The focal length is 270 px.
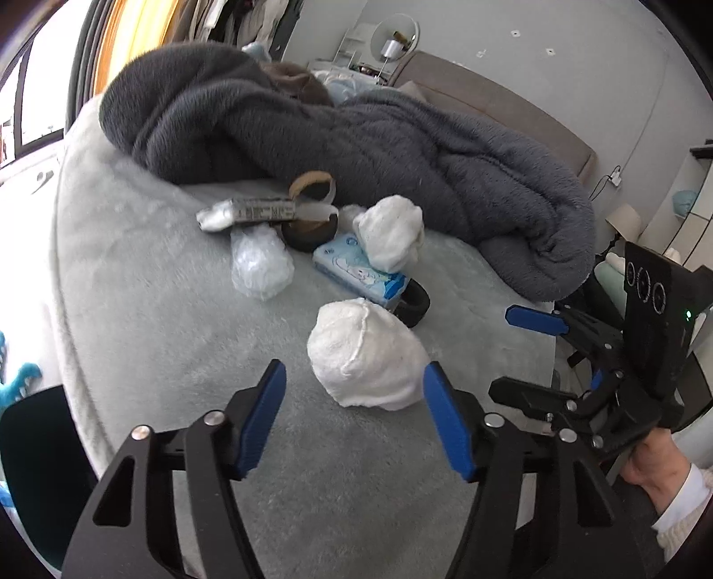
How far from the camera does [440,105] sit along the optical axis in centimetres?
147.1

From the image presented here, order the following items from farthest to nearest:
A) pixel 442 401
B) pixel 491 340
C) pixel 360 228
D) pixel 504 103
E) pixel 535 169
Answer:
pixel 504 103
pixel 535 169
pixel 491 340
pixel 360 228
pixel 442 401

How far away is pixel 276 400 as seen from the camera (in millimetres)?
102

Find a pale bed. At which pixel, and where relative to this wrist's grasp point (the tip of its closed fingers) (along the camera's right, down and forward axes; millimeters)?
(134, 311), offset (-133, -25, -4)

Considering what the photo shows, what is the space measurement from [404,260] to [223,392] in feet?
0.530

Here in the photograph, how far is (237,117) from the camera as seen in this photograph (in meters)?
0.212

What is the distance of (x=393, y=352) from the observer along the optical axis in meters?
0.125

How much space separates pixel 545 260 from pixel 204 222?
0.404m

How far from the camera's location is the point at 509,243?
0.365 meters

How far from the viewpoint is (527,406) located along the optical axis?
11.2cm

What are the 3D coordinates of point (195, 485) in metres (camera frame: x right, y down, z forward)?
(-0.037, 0.045, 0.045)

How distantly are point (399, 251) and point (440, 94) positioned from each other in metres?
1.921

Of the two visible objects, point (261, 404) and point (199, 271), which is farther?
point (199, 271)

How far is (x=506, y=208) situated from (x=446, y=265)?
14.1cm

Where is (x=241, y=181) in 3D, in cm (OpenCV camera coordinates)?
(-13.8, -13.9, 29.6)

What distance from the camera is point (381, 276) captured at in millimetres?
221

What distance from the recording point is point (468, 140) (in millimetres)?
385

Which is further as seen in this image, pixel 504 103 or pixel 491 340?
pixel 504 103
